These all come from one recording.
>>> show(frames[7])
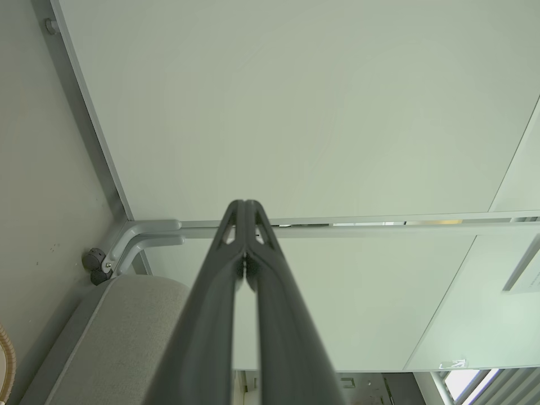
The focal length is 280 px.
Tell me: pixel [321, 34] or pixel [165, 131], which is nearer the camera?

pixel [321, 34]

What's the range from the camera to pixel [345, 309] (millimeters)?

about 1191 mm

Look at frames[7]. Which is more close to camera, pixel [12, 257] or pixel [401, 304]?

pixel [12, 257]

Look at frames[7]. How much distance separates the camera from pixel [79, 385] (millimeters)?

about 474 mm

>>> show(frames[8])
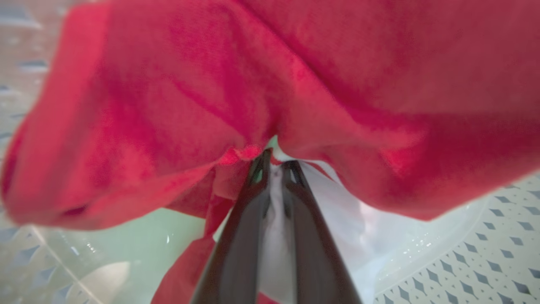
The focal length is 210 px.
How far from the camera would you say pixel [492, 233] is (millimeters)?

about 140 mm

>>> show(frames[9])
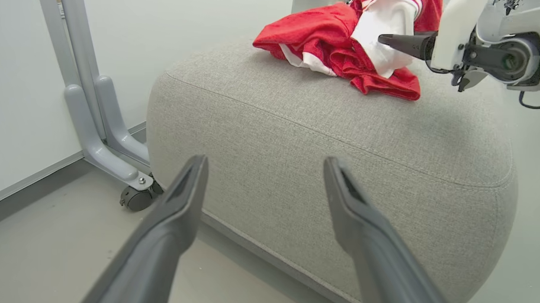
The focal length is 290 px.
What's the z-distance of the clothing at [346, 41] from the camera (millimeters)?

about 402 mm

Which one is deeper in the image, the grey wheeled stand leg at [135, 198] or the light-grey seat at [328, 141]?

the grey wheeled stand leg

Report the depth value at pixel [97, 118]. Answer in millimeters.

about 661 mm

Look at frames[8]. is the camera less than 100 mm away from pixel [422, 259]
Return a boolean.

false

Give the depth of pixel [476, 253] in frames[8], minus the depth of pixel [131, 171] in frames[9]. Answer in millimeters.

-496 mm

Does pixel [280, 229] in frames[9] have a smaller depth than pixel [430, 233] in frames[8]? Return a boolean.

false

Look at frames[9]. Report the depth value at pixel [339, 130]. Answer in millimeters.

about 354 mm

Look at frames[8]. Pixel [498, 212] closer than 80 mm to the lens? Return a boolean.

false

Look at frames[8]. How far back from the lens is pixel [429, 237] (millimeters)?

about 147 mm

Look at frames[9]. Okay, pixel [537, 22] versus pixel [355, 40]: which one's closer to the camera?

pixel [537, 22]

